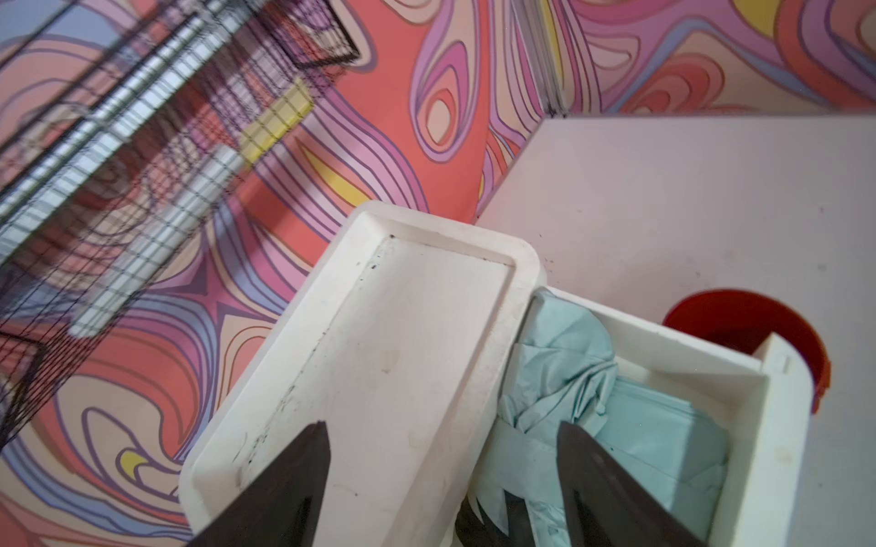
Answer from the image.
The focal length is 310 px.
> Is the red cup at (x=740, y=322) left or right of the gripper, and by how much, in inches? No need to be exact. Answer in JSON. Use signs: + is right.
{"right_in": 10}
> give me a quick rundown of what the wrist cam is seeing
A white plastic bin holds folded pale teal fabric, with a white lid or tray tilted up beside it. A round red container sits on the pale surface to the right, and a dark wire rack is at the upper left. The backdrop is a swirly multicolored pattern, and two dark gripper fingers show at the bottom edge.
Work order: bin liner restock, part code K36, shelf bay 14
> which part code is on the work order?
Part code K36
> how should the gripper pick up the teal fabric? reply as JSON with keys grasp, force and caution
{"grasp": "pinch a raised fold from above", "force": "light", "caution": "avoid hitting the bin walls and the tilted white lid or tray"}
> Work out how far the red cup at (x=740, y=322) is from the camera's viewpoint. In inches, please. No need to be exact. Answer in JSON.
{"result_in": 11}
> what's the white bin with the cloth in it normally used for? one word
Storage
